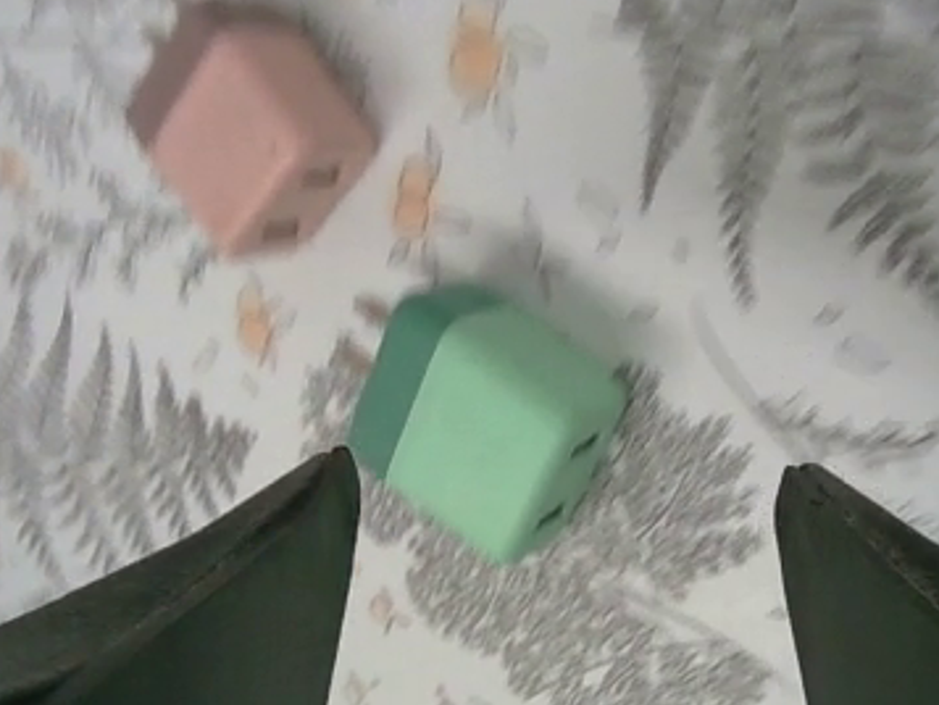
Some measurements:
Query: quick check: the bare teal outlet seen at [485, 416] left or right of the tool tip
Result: left
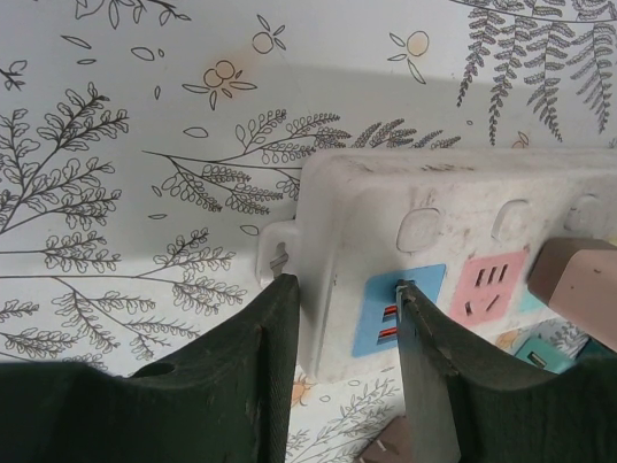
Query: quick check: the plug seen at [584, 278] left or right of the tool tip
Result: right
